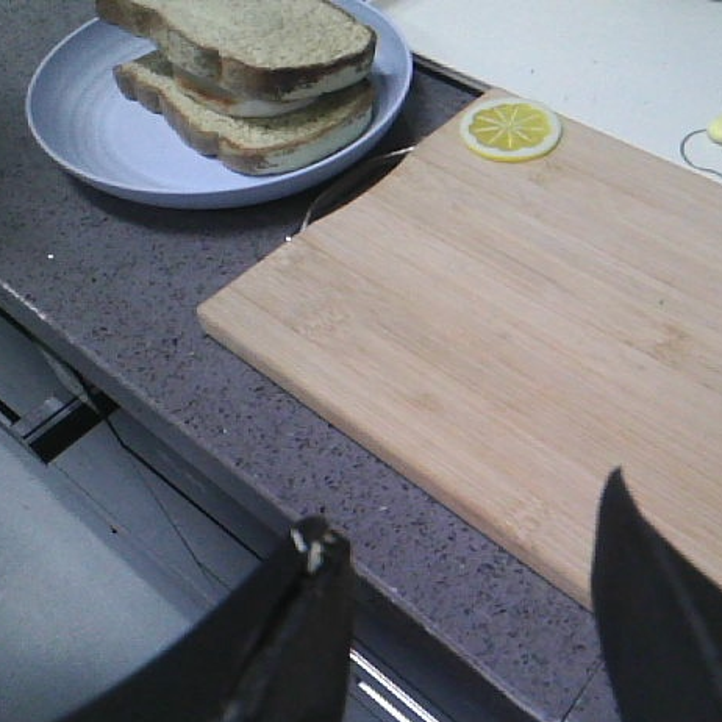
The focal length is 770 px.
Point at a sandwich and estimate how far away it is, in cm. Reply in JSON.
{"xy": [260, 82], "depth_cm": 41.3}
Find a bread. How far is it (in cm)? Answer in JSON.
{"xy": [288, 141], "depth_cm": 43.4}
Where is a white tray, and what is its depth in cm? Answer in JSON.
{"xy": [641, 71], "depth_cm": 51.4}
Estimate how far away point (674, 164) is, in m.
0.430
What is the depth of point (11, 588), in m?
1.173
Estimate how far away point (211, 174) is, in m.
0.446
